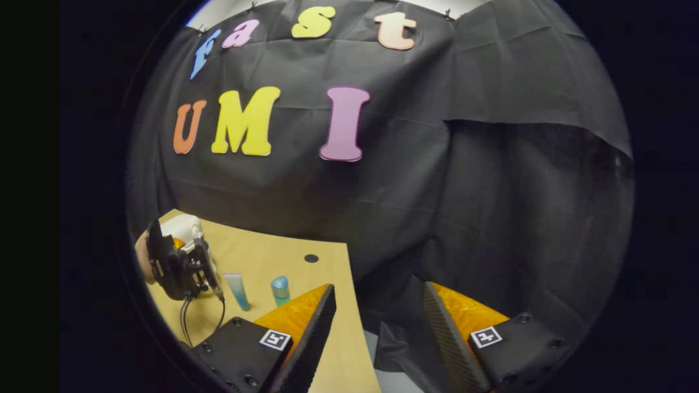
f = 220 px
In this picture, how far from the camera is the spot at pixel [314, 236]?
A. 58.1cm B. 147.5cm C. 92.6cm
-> C.
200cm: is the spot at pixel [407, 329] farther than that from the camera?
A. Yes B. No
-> B.
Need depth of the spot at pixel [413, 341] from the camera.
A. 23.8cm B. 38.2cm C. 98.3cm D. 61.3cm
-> C.
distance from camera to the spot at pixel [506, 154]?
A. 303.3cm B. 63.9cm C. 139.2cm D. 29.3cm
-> B.
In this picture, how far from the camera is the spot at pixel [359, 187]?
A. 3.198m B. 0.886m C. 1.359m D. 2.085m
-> B.
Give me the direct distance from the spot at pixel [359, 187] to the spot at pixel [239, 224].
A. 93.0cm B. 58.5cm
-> B.
